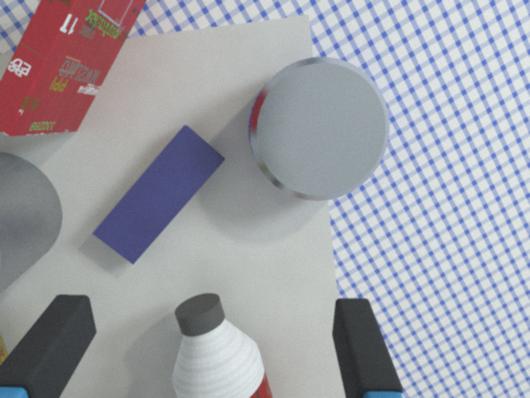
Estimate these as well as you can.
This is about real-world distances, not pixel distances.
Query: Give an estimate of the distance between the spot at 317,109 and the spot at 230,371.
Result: roughly 165 millimetres
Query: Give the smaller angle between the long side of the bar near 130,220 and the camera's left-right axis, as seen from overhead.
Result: roughly 48 degrees
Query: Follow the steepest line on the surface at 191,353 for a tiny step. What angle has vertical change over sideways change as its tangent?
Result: roughly 42 degrees
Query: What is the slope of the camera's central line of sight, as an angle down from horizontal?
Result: roughly 77 degrees
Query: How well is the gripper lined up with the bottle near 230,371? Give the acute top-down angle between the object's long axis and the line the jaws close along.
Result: roughly 75 degrees
